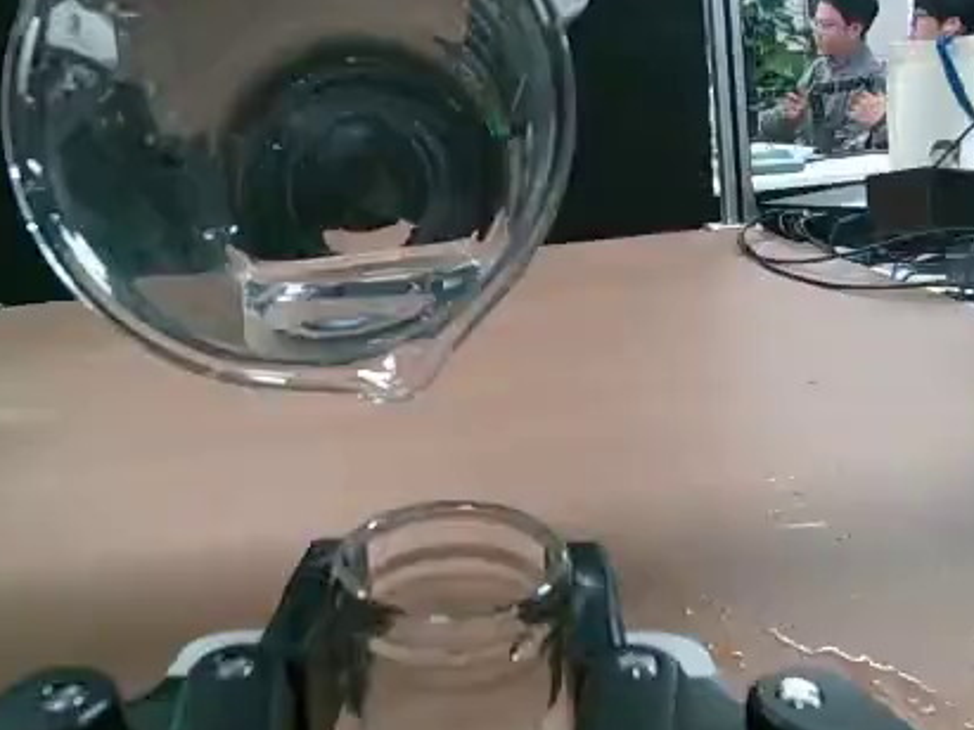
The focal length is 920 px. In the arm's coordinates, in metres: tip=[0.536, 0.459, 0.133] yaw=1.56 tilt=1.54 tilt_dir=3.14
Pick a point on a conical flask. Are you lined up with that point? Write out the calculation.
Conical flask: pixel (458, 577)
Spot straight below the gripper: (462, 588)
Gap right in the picture ≈ -0.001 m
Gap up in the picture ≈ 0.000 m
Picture right, in the arm's axes = (cos(yaw), sin(yaw)) = (cos(1.56), sin(1.56)) = (0.011, 1.000)
Picture up, in the arm's axes = (-sin(yaw), cos(yaw)) = (-1.000, 0.011)
Move = gap right · picture right + gap up · picture up = -0.001 · (0.011, 1.000) + 0.000 · (-1.000, 0.011) = (0.000, -0.001) m
New position = tip + move = (0.536, 0.459) + (0.000, -0.001) = (0.536, 0.458) m
Distance to move = √(0.000² + (-0.001)²) = 0.001 m
Lined up (within 0.02 m)? 0.001 < 0.02, so yes
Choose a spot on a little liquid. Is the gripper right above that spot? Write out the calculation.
Little liquid: pixel (359, 299)
Spot straight below the gripper: (462, 588)
Gap right in the picture ≈ -0.023 m
Gap up in the picture ≈ 0.053 m
Picture right, in the arm's axes = (cos(yaw), sin(yaw)) = (cos(1.56), sin(1.56)) = (0.011, 1.000)
Picture up, in the arm's axes = (-sin(yaw), cos(yaw)) = (-1.000, 0.011)
Move = gap right · picture right + gap up · picture up = -0.023 · (0.011, 1.000) + 0.053 · (-1.000, 0.011) = (-0.053, -0.022) m
New position = tip + move = (0.536, 0.459) + (-0.053, -0.022) = (0.483, 0.437) m
Distance to move = √((-0.053)² + (-0.022)²) = 0.057 m
Lined up (within 0.02 m)? 0.057 ≥ 0.02, so no
